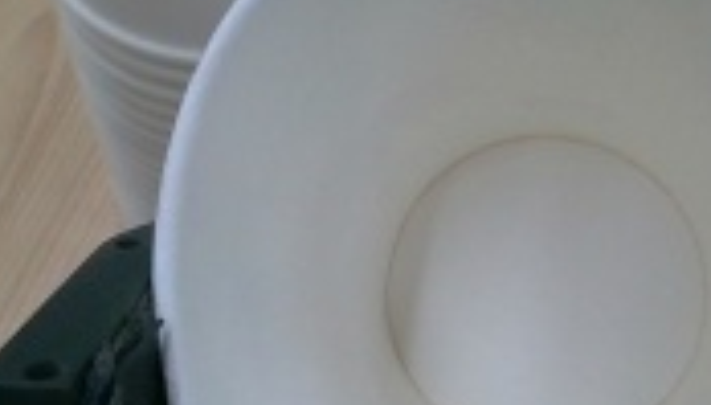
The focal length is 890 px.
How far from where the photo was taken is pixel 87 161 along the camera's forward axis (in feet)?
0.89

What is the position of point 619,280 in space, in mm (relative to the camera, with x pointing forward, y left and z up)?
(106, -32, -10)

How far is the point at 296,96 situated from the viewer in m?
0.09

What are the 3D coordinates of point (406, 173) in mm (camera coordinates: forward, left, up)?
(107, -6, 3)

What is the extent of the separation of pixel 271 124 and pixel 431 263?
0.03 m

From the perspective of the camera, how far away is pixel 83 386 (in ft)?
0.23

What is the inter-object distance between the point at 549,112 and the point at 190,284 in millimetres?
47

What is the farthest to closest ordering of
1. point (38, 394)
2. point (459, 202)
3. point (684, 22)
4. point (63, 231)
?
point (63, 231), point (459, 202), point (684, 22), point (38, 394)

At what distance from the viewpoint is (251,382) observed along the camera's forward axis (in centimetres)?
8.8

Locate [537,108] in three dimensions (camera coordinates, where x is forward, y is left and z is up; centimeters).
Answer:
(10.5, -2.2, 1.1)

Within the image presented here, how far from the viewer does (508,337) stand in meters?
0.11

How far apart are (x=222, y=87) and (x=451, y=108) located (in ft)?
0.10

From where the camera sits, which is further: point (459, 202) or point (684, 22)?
point (459, 202)

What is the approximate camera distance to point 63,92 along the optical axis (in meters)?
0.28

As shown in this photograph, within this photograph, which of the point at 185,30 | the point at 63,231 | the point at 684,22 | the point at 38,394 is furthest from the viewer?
the point at 63,231

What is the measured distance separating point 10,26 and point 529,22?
0.24m

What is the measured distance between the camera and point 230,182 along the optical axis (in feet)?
0.29

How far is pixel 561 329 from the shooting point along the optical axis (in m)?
0.11

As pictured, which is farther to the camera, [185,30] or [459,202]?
[185,30]

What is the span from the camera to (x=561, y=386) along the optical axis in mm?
109

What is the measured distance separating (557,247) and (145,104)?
107 mm

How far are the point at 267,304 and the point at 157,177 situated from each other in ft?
0.41

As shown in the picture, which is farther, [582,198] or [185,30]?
[185,30]
